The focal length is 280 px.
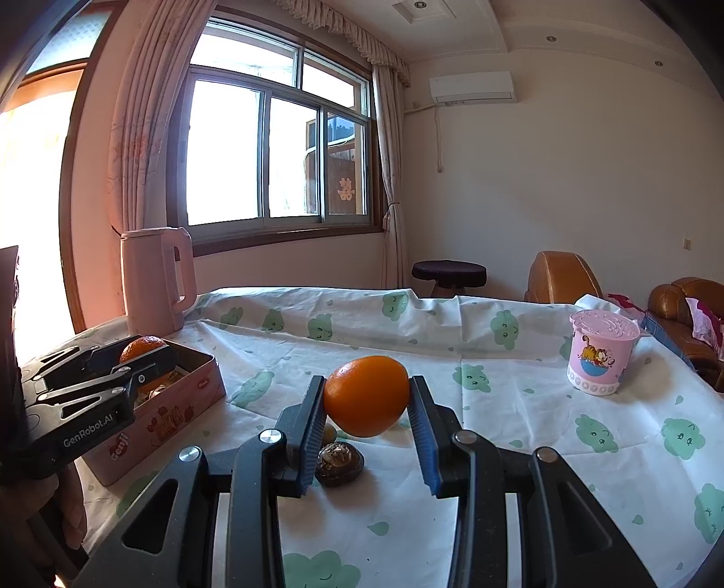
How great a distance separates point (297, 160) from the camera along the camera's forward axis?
1.661 meters

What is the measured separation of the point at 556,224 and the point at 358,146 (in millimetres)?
1830

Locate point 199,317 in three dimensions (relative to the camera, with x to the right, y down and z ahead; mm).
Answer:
(-347, 12, 510)

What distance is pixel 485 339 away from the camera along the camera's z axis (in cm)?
36.9

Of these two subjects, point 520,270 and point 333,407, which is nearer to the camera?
point 333,407

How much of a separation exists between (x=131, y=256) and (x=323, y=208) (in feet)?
5.336

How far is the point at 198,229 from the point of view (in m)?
1.159

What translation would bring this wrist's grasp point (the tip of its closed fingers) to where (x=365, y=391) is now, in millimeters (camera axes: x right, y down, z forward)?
(-1, -6, -27)

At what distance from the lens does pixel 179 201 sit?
1.004 meters

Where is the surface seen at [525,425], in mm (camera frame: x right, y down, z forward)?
(157, 112, 223)

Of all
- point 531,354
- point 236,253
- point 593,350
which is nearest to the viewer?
point 593,350

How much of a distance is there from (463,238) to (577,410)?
2.327 m

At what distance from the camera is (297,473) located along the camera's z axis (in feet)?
0.208

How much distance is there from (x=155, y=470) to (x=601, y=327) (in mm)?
488

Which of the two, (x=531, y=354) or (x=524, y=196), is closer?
(x=531, y=354)

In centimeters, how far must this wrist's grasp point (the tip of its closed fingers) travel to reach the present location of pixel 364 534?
10.9

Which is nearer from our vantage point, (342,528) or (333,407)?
(333,407)

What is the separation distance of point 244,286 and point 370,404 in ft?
4.793

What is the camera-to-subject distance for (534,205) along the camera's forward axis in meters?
1.899

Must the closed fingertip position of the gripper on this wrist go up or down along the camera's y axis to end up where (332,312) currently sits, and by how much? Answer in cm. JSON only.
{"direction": "up", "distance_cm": 3.5}

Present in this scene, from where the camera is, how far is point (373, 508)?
0.158 meters

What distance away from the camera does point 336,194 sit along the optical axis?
204.7cm

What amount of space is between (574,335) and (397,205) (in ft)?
7.338

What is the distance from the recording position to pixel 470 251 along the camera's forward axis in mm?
2321

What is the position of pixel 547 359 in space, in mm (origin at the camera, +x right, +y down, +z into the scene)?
(262, 69, 333)

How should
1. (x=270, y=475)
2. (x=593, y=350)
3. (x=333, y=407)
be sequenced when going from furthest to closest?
(x=593, y=350) → (x=333, y=407) → (x=270, y=475)

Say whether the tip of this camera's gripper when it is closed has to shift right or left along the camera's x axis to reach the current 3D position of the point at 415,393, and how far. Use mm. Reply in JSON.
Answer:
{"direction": "right", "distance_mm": 18}
